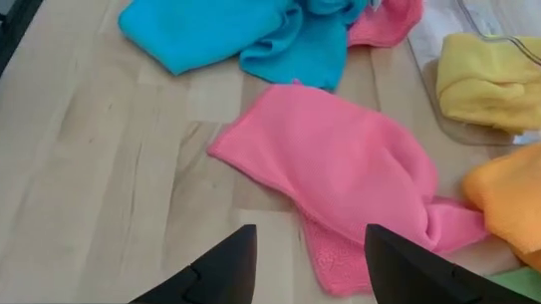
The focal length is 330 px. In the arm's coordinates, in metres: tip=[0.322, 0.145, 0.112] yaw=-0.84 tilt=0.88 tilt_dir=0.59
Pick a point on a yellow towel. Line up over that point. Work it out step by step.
Yellow towel: at (492, 81)
Going straight down, the gripper lands at: (270, 298)
Gap right in the image ≈ 0.199 m
Gap up in the image ≈ 0.191 m
Image right, in the arm's axes = (cos(yaw), sin(yaw)) = (cos(-0.84), sin(-0.84)) = (0.667, -0.745)
Image up, in the arm's axes = (-sin(yaw), cos(yaw)) = (0.745, 0.667)
Move = gap right × image right + gap up × image up = 0.199 × (0.667, -0.745) + 0.191 × (0.745, 0.667) = (0.275, -0.021) m
New position = tip + move = (0.322, 0.145) + (0.275, -0.021) = (0.597, 0.124) m
Distance to move = √(0.275² + (-0.021)²) = 0.276 m
Lined up to begin with (within 0.02 m)? 0.276 ≥ 0.02, so no
